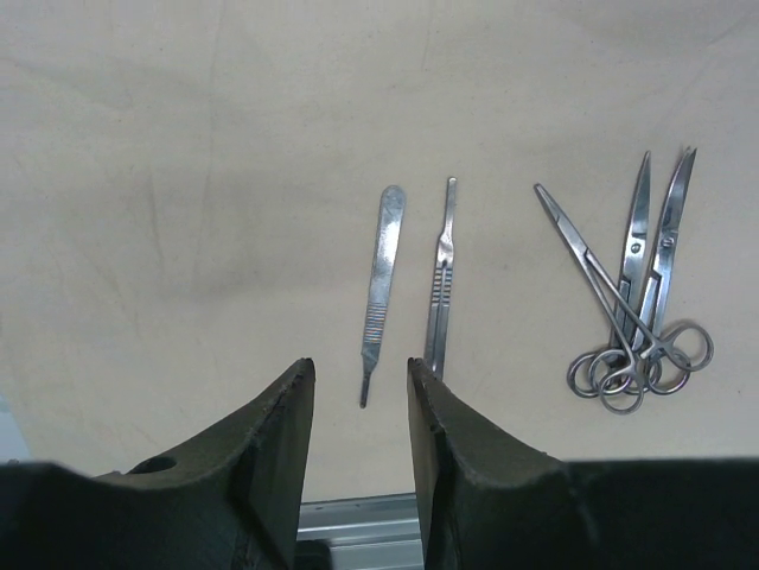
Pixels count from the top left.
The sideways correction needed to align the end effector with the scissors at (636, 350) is 14.7cm right.
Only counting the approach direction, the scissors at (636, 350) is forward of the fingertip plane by 6.3cm.
